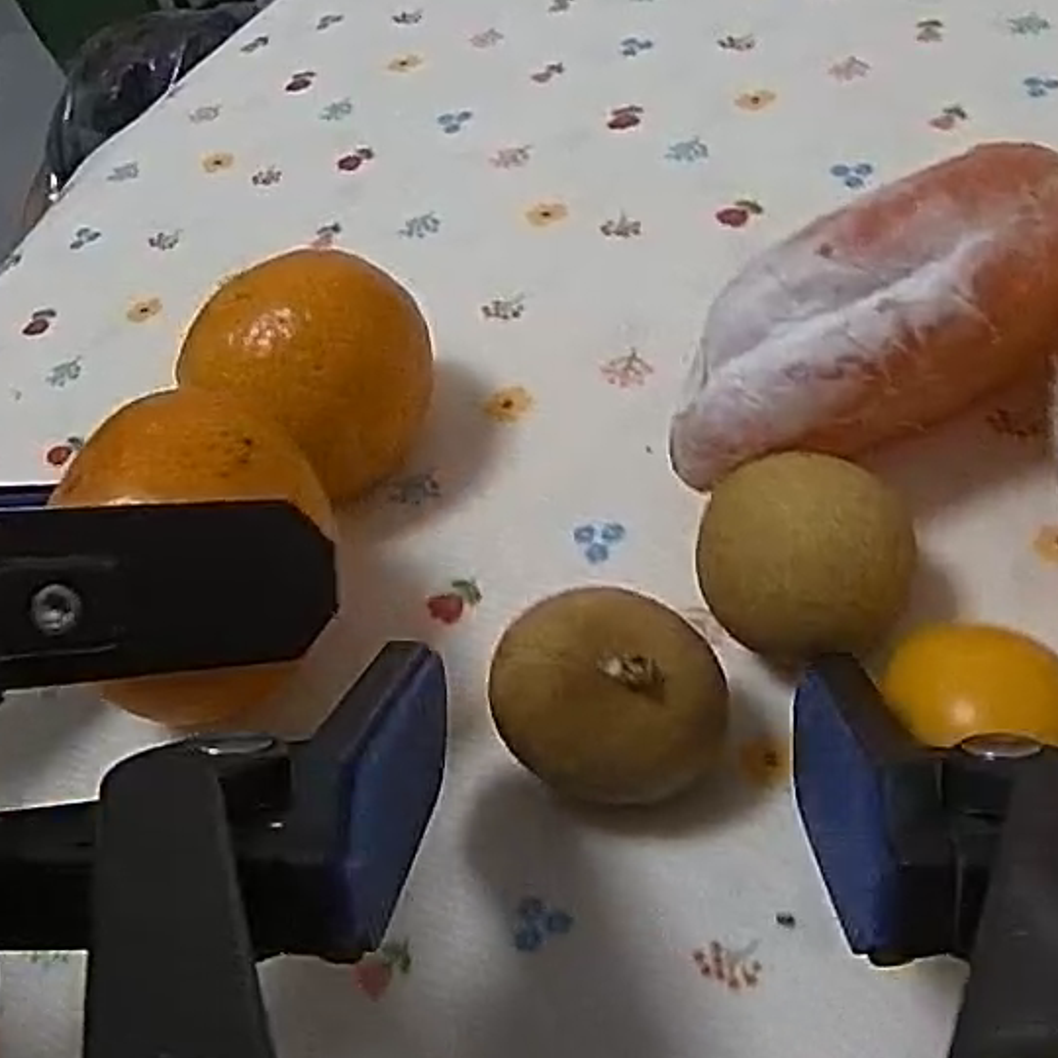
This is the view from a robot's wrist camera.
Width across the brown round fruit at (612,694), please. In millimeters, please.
28 millimeters.
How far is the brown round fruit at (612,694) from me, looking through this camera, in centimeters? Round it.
16 centimeters.
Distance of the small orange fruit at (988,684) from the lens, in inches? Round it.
6 inches.
